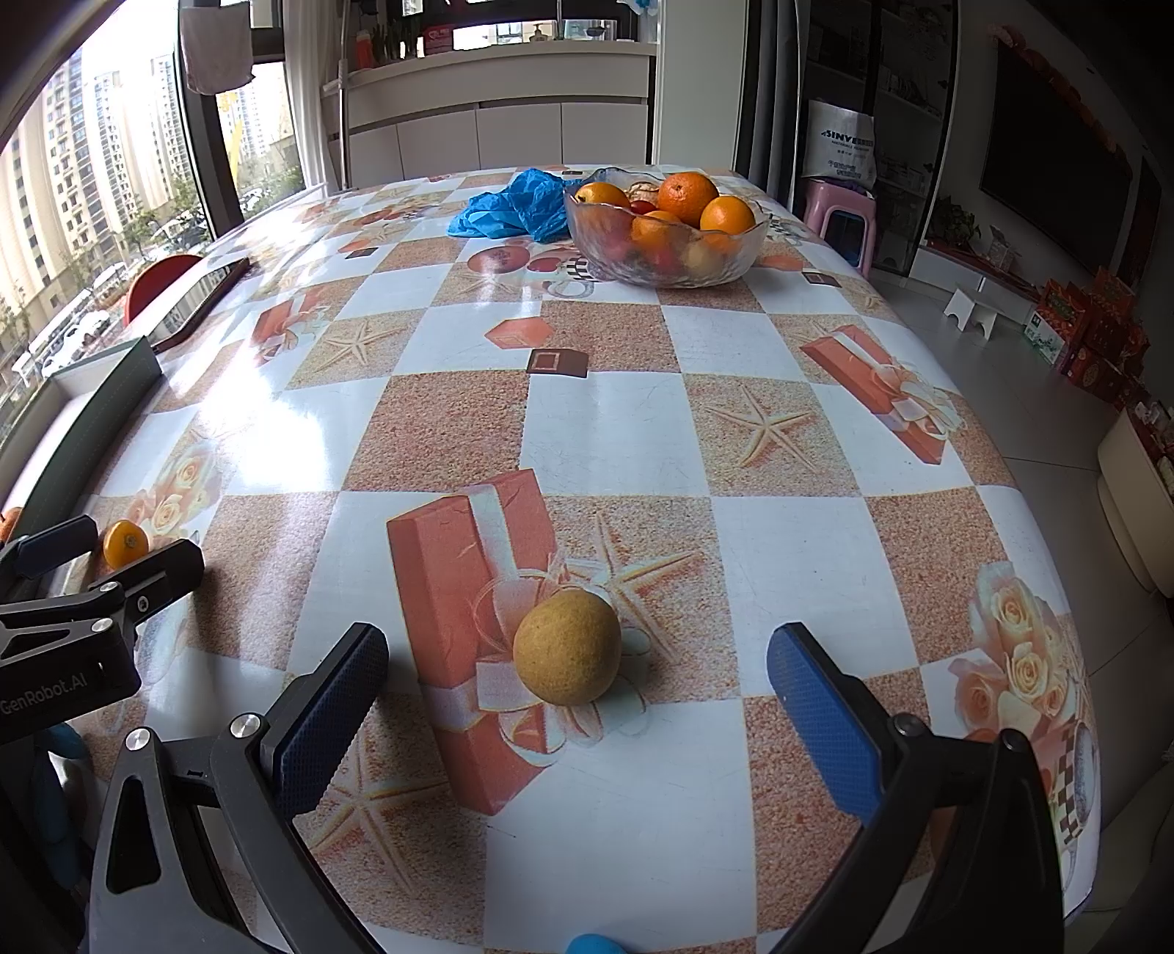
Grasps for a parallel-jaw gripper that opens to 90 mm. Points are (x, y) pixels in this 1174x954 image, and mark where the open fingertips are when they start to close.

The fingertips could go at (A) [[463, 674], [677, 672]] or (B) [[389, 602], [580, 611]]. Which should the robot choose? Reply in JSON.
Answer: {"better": "A", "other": "finger_hits_object"}

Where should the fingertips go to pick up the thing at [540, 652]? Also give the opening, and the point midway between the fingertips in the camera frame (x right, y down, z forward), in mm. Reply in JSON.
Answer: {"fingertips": [[475, 662], [663, 651]], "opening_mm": 47, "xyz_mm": [-2, 39, 107]}

